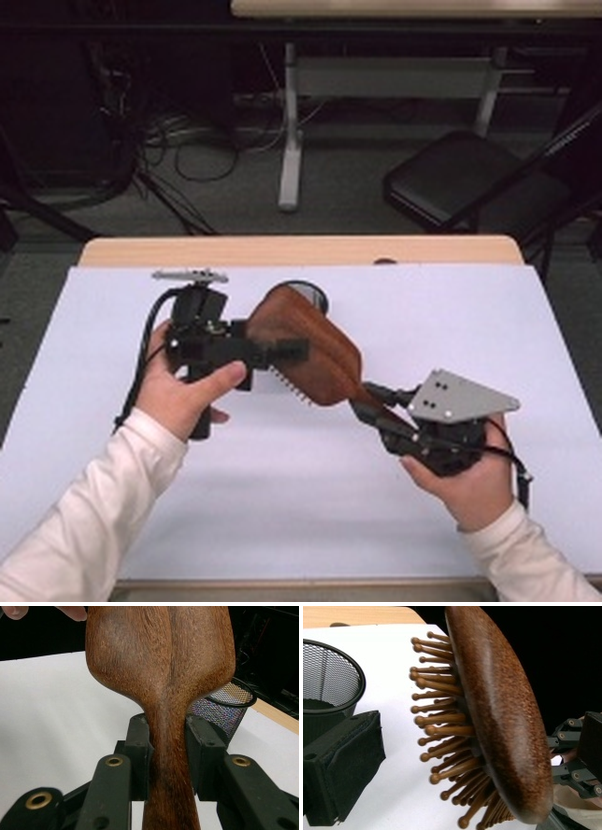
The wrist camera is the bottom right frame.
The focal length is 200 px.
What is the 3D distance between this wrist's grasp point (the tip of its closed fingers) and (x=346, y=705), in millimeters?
140

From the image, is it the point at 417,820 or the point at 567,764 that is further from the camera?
the point at 417,820

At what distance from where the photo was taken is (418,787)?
0.932ft

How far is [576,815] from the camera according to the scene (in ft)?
0.892

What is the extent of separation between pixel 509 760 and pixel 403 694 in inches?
12.94

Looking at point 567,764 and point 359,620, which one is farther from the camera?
point 359,620

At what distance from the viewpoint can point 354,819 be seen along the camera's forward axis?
0.752ft

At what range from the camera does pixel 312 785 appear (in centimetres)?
6.0

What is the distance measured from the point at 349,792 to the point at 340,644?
359 millimetres

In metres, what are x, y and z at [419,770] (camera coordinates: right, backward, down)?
(-0.047, -0.299, 0.077)

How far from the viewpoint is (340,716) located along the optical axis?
0.669 feet

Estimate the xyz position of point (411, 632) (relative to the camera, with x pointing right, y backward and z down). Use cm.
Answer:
(-9.5, -48.7, -20.2)

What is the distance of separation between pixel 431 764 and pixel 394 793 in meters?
0.071

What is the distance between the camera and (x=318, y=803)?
0.062 metres

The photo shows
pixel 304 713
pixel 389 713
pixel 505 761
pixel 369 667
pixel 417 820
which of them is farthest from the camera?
pixel 369 667

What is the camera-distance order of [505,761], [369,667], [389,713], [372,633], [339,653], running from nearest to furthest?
[505,761] < [339,653] < [389,713] < [369,667] < [372,633]

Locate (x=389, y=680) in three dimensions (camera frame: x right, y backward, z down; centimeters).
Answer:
(-11.1, -36.9, -6.7)

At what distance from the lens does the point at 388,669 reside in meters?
0.384

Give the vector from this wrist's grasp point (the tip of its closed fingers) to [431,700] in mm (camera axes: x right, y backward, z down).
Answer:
(-57, -281, -35)

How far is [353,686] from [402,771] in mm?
128

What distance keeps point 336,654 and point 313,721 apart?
78mm

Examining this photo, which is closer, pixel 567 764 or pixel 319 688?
pixel 567 764

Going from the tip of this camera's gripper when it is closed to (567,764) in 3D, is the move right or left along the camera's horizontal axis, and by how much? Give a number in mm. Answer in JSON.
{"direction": "right", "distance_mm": 89}

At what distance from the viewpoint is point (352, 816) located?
22.9 cm

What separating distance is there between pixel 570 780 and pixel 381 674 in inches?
12.96

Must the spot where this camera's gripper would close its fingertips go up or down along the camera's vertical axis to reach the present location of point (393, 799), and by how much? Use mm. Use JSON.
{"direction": "down", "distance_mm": 101}

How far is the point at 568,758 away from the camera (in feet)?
0.635
